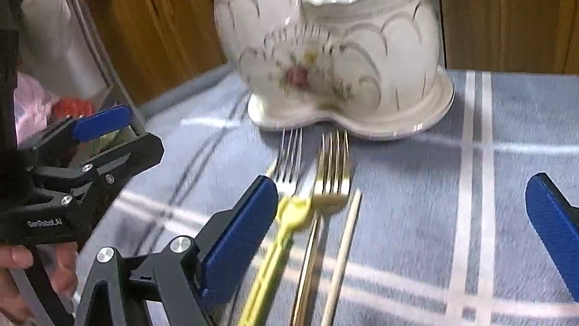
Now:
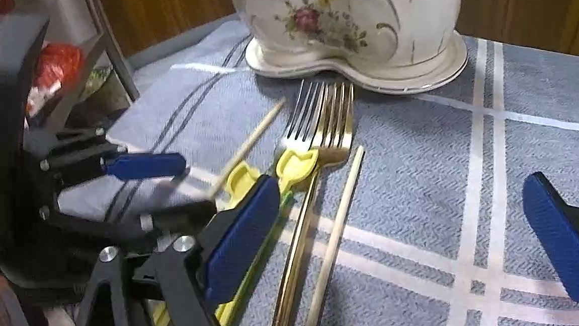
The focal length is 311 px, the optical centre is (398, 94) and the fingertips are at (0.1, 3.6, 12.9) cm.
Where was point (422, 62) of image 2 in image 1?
[408, 106]
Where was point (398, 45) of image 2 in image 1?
[381, 95]
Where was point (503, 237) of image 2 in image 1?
[492, 265]
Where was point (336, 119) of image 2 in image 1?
[334, 166]
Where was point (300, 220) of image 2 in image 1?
[305, 260]
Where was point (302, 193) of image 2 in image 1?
[301, 235]
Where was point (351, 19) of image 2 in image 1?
[336, 75]
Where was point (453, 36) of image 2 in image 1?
[438, 74]
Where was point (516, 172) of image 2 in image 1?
[505, 202]
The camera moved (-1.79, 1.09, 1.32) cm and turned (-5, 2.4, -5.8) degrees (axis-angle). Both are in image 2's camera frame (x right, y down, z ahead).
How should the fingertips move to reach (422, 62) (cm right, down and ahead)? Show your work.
Match in image 1: (408, 106)
Lens distortion: small
Without the rotation = (408, 106) rotated by (5, -2.4, 5.8) degrees = (395, 79)
Shift in x = 395 - 422 = -27 px
Pixels from centre = 395 - 398 = -3 px
Depth = (focal length * move right - pixels from centre * move ahead) / shift = (311 * (-1.79) - (-3) * 1.32) / (-27) = (-556.69 - (-3.96)) / (-27) = -552.73 / (-27) = 20.5 cm
Right of the camera = (x - centre x) * depth / focal length = (422 - 398) * 20.5 / 311 = 1.6 cm
Down from the camera = (y - centre y) * depth / focal length = (62 - 94) * 20.5 / 311 = -2.1 cm
From the fingertips = (right, down, depth) - fingertips = (1.6, -2.1, 20.5) - (0.1, 3.6, 12.9) = (1.5, -5.7, 7.6) cm
If I closed now, would that point be between the fingertips? no
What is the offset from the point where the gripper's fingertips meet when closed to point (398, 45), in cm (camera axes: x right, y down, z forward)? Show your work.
Match in image 1: (381, 95)
Lens distortion: small
Without the rotation = (381, 95) rotated by (5, -2.4, 5.8) degrees = (369, 65)
Shift in x = 369 - 398 = -29 px
Pixels from centre = 369 - 398 = -29 px
Depth = (focal length * move right - pixels from centre * move ahead) / shift = (311 * (-1.79) - (-29) * 1.32) / (-29) = (-556.69 - (-38.28)) / (-29) = -518.41 / (-29) = 17.9 cm
Right of the camera = (x - centre x) * depth / focal length = (398 - 398) * 17.9 / 311 = 0.0 cm
Down from the camera = (y - centre y) * depth / focal length = (45 - 94) * 17.9 / 311 = -2.8 cm
From the fingertips = (right, down, depth) - fingertips = (0.0, -2.8, 17.9) - (0.1, 3.6, 12.9) = (-0.1, -6.4, 5.0) cm
If I closed now, would that point be between the fingertips? no
